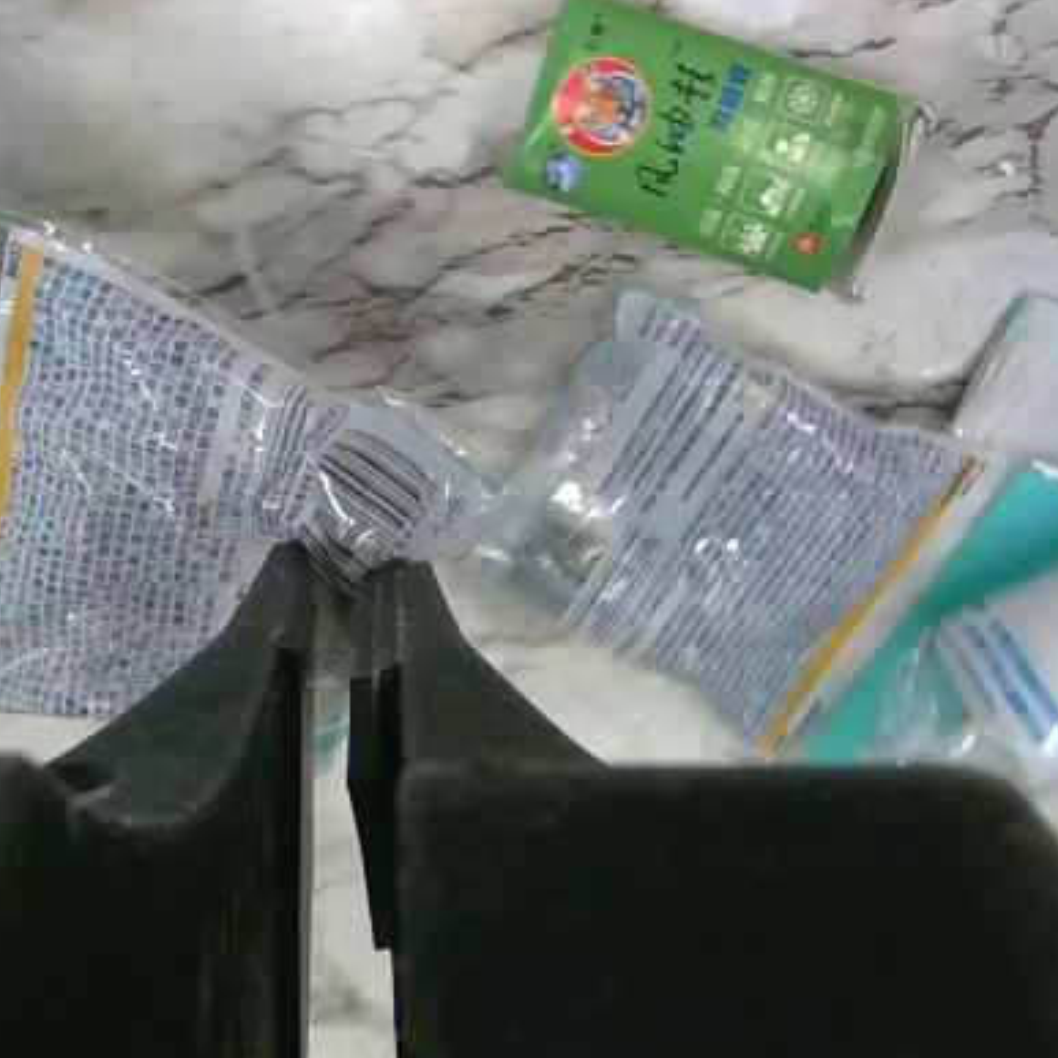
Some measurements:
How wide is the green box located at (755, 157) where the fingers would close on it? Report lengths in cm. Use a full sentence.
The width of the green box located at (755, 157) is 3.2cm.
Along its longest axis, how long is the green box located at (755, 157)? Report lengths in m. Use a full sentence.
Measured end to end, the green box located at (755, 157) is approximately 0.058m.
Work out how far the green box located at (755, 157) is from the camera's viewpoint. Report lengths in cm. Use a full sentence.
In this image, the depth of the green box located at (755, 157) is roughly 16.9cm.
